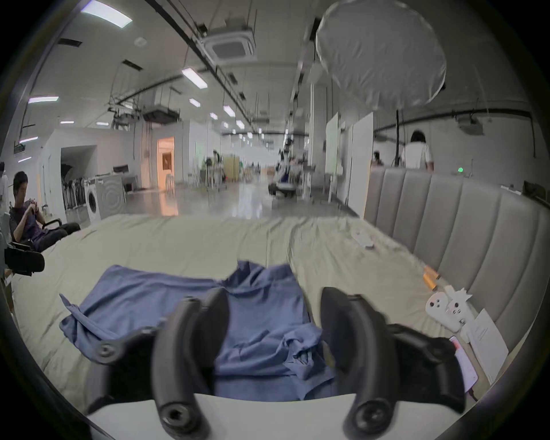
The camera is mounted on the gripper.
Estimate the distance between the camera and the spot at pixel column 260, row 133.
approx. 21.9 feet
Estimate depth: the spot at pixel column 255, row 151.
approx. 22.7 feet
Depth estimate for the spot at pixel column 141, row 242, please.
approx. 1.8 feet
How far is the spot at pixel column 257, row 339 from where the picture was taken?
approx. 0.8 feet
